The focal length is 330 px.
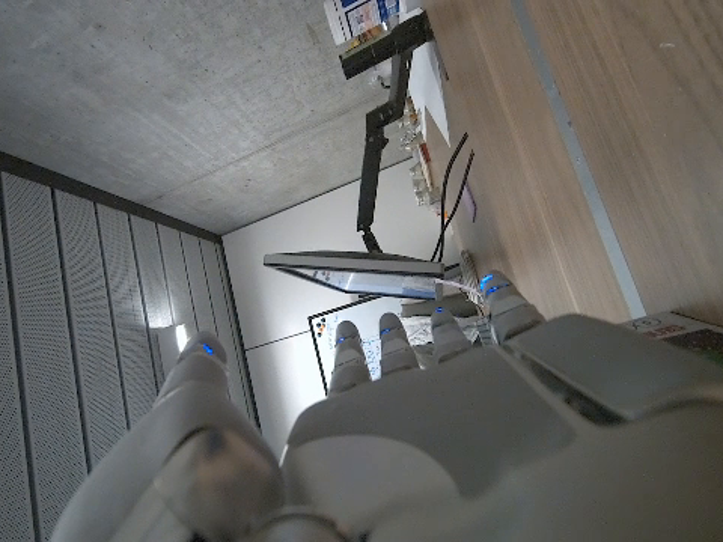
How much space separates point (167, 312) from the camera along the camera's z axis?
1.825 m

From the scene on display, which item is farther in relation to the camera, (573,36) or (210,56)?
(210,56)

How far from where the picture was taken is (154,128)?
1.393m

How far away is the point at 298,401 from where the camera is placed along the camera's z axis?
2304 mm

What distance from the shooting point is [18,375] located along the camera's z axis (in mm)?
1049

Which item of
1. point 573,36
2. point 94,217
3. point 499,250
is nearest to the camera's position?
point 573,36

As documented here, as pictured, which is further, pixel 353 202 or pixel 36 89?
pixel 353 202

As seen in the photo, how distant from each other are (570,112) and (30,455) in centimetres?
163.6

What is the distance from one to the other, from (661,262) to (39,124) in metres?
1.767

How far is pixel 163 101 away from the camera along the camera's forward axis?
4.203 ft

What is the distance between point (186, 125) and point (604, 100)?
1.605 m

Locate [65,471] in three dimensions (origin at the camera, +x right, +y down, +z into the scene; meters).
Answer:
(-1.086, 0.678, 1.095)

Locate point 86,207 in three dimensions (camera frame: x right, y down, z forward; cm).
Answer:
(-134.2, -28.6, 152.1)

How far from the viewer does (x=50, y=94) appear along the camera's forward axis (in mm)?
1087

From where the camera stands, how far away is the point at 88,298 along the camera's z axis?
138.8cm

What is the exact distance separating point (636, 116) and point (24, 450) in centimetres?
164.8

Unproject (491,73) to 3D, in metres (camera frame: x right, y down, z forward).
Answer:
(0.145, -0.205, 0.405)

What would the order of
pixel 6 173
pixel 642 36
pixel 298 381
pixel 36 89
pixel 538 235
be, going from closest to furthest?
pixel 642 36
pixel 538 235
pixel 36 89
pixel 6 173
pixel 298 381

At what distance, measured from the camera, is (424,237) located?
234.1 centimetres

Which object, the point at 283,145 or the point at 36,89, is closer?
the point at 36,89

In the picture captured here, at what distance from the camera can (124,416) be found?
1.387 metres

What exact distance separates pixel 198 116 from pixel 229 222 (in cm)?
108.8

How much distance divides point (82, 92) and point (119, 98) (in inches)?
4.48
